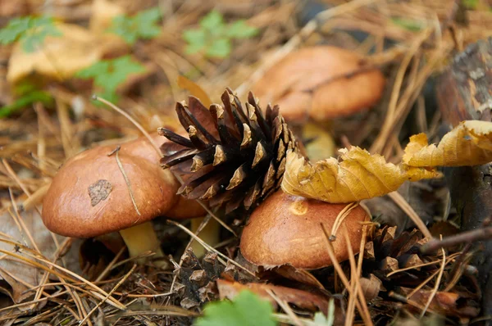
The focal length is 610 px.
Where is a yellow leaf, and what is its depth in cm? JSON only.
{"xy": [348, 176], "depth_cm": 20.7}
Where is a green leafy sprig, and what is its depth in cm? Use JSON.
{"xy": [216, 35], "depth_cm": 38.9}
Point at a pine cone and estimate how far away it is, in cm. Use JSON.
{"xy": [228, 151], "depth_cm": 22.7}
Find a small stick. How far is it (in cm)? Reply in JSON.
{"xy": [130, 119], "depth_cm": 26.0}
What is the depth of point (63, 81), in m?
0.408
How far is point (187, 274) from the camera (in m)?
0.214
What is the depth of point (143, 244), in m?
0.250
